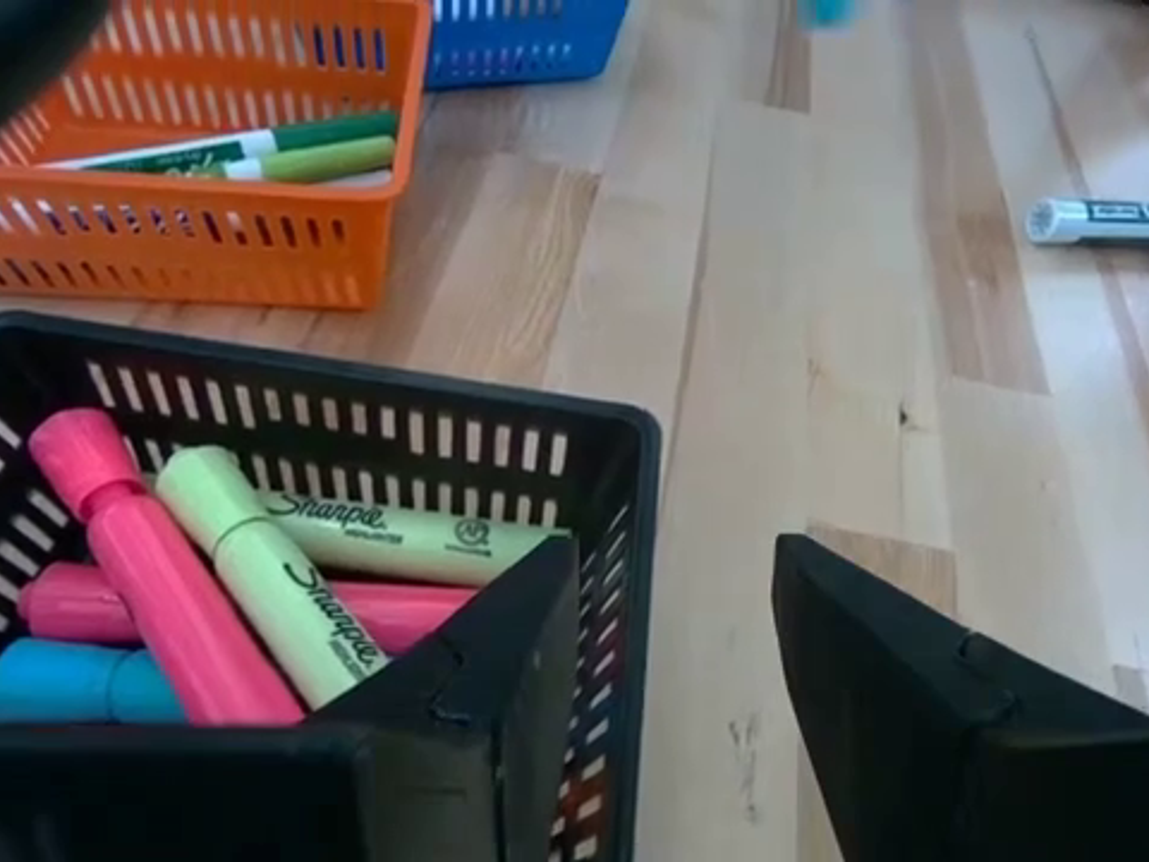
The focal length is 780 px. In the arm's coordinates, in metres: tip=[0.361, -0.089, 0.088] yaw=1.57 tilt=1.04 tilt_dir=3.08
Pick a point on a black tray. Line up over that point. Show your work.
Black tray: at (417, 456)
Going straight down, the gripper lands at: (643, 689)
Gap right in the image ~ -0.053 m
Gap up in the image ~ 0.063 m
Image right, in the arm's axes = (cos(yaw), sin(yaw)) = (cos(1.57), sin(1.57)) = (0.001, 1.000)
Image up, in the arm's axes = (-sin(yaw), cos(yaw)) = (-1.000, 0.001)
Move = gap right * image right + gap up * image up = -0.053 * (0.001, 1.000) + 0.063 * (-1.000, 0.001) = (-0.063, -0.053) m
Goal = tip + move = (0.361, -0.089) + (-0.063, -0.053) = (0.298, -0.142) m
Distance to move = sqrt((-0.063)**2 + (-0.053)**2) = 0.082 m
Lined up before the move (within 0.02 m)? 0.082 >= 0.02, so no
